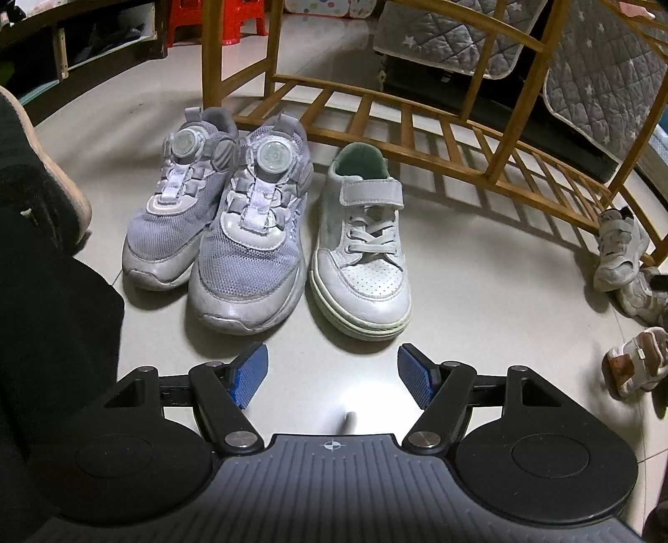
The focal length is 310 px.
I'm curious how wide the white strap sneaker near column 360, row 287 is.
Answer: 0.069 metres
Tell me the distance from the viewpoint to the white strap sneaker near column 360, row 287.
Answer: 0.225 metres
